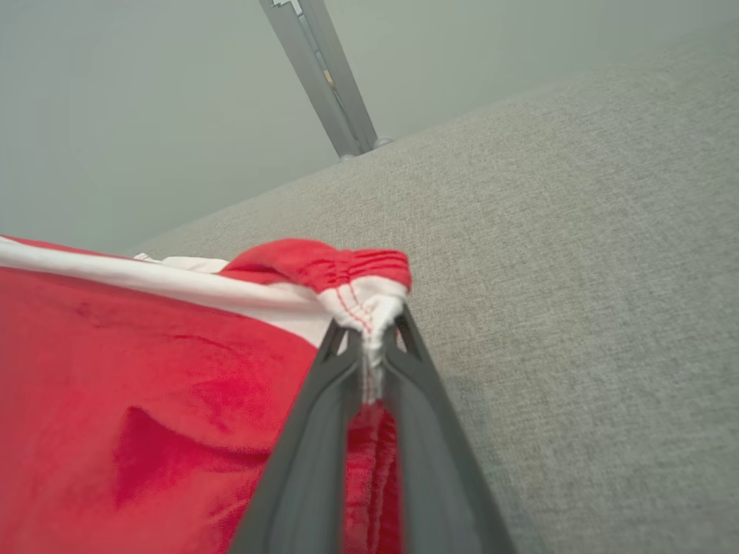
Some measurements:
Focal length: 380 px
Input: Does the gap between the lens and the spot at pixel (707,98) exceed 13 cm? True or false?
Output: true
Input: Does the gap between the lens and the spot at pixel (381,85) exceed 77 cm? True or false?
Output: false
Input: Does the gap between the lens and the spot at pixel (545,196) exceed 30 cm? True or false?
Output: false
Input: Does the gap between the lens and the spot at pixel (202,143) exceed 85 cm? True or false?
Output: false
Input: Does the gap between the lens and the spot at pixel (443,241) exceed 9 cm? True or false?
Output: true
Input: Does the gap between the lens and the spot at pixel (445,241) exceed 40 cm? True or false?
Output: false
